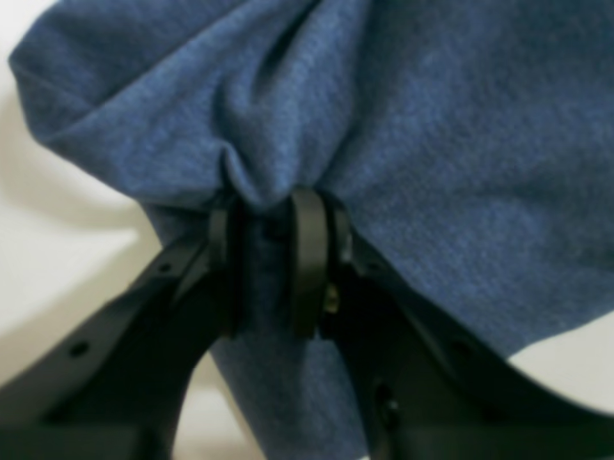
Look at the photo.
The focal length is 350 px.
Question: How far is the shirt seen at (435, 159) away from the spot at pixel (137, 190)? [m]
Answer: approx 0.091 m

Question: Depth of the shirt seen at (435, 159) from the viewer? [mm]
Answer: 113 mm.

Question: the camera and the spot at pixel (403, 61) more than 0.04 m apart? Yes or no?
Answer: Yes

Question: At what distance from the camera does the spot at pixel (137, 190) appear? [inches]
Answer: It's about 3.8 in away.

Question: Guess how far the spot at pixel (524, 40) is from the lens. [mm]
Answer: I'd estimate 111 mm.

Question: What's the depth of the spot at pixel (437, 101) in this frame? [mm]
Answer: The spot at pixel (437, 101) sits about 110 mm away.

